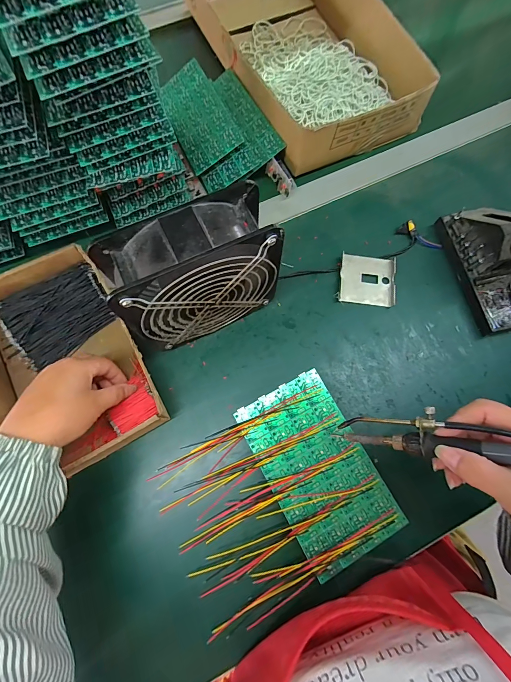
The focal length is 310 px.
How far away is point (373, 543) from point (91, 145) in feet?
1.605

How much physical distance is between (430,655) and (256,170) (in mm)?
519

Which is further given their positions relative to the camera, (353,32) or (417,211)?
(353,32)

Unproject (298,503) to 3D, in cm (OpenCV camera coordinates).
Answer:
(4.3, 16.2, 30.8)

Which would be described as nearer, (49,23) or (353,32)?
(49,23)

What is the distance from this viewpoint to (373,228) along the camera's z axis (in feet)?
1.378

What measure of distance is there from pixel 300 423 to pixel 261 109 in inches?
17.29

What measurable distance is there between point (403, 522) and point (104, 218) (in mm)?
494

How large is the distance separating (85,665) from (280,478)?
0.226m

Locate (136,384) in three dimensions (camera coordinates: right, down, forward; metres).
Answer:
(-0.133, 0.048, 0.345)

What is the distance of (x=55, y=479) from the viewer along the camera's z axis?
0.795 ft

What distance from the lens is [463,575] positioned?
364 millimetres

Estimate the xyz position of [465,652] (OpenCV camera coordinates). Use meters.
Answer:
(0.139, 0.207, 0.204)

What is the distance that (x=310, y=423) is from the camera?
33.0cm

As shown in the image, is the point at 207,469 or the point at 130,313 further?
the point at 207,469

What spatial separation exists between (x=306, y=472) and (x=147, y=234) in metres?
0.269

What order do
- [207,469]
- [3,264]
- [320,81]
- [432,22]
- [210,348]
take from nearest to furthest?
[207,469] < [210,348] < [3,264] < [320,81] < [432,22]

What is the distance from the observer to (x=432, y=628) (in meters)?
0.224

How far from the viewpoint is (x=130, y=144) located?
13.05 inches

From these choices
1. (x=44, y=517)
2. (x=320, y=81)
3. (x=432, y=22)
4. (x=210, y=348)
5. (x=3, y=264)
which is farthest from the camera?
(x=432, y=22)

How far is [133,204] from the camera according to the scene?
0.410 m

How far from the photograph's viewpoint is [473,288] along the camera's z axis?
15.13 inches

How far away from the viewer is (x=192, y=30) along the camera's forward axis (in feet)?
1.853
